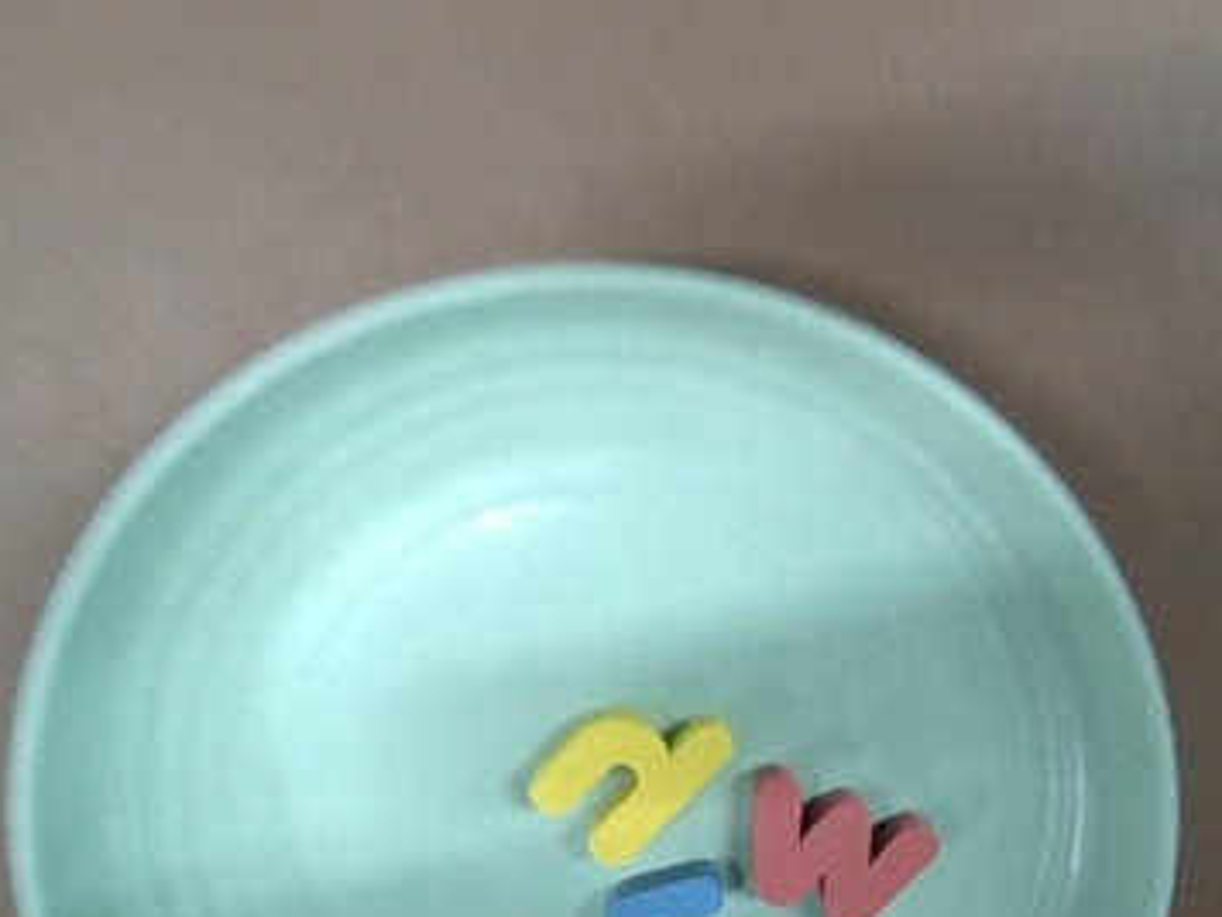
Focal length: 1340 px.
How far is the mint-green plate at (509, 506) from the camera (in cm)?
23.0
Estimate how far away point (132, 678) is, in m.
0.233
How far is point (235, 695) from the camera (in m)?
0.243
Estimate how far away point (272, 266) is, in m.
0.233
